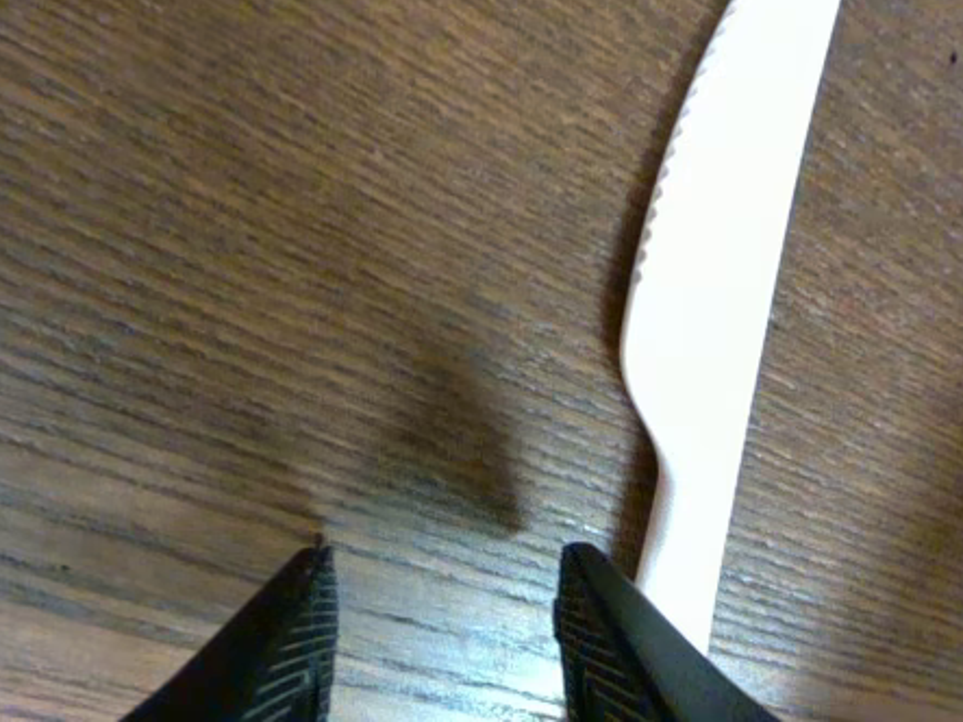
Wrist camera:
Q1. how far ahead along the gripper direction is the white plastic knife near <731, 168>
Answer in cm.
A1. 3.0

Q2. What translation, sideways and vertical only, points the jaws at the white plastic knife near <731, 168> (cm)? Use signs: + is right and up.
A2. (4.1, 4.9)

